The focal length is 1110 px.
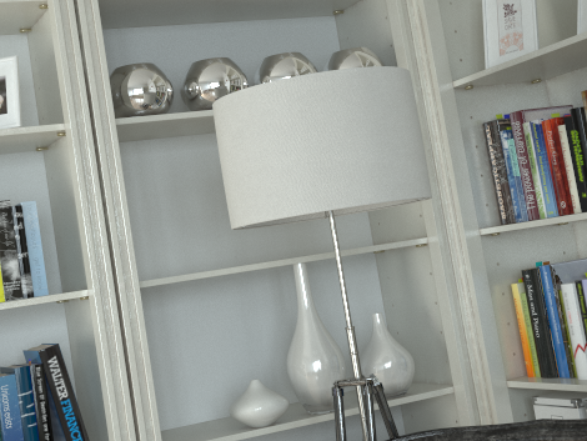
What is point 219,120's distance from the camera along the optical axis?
2292 mm

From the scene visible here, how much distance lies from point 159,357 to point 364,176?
113 centimetres

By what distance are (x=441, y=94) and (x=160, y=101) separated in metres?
0.78

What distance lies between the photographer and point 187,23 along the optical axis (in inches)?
125

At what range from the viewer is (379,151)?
2.18 metres

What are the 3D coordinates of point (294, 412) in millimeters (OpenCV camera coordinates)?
(-1, 513, 3014)

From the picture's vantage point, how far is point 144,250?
10.1 ft

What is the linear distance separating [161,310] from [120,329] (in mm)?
418

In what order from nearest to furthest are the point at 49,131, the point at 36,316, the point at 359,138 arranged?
1. the point at 359,138
2. the point at 49,131
3. the point at 36,316

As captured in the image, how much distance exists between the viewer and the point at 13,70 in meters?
2.67

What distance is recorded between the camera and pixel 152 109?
2.77 meters

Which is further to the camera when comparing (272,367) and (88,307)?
(272,367)

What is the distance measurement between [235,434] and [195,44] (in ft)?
3.71

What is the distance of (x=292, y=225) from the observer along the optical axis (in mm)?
3279

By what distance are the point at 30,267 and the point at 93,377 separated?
13.3 inches

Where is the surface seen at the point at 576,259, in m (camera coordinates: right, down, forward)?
(0.79, 0.11, 3.20)

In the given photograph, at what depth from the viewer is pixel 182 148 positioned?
315 cm

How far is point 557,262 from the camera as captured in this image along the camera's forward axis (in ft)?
9.79

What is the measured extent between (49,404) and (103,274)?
0.35 m

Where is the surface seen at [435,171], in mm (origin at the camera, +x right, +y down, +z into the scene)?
(386, -135, 3071)

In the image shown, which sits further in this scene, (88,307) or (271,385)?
(271,385)

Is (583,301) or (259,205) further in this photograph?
(583,301)

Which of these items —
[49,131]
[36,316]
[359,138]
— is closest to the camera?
[359,138]
